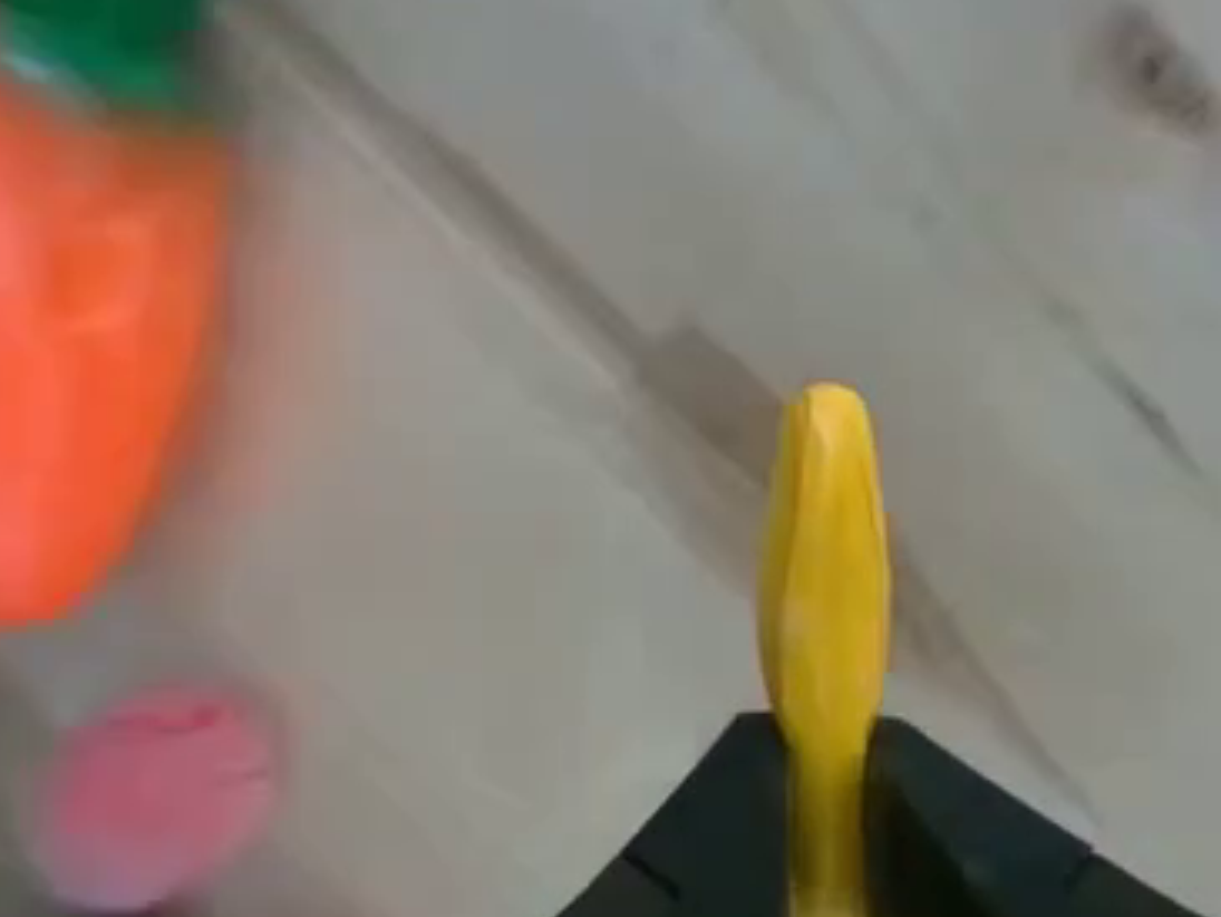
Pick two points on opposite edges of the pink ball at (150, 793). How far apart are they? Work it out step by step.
Physical size ~ 2.6 cm
Opposite edges: (107, 714), (199, 881)
Size in the image = sqrt((199 - 107)**2 + (881 - 714)**2) = 191 px
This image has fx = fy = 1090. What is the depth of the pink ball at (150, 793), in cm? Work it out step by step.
Depth = focal length * physical size / size in the image = 1090 * 2.6 / 191 = 14.8 cm
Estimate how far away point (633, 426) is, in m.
0.15
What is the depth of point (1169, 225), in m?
0.14
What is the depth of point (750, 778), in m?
0.09
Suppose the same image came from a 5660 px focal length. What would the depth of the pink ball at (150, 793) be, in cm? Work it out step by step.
Depth = focal length * physical size / size in the image = 5660 * 2.6 / 191 = 77.0 cm
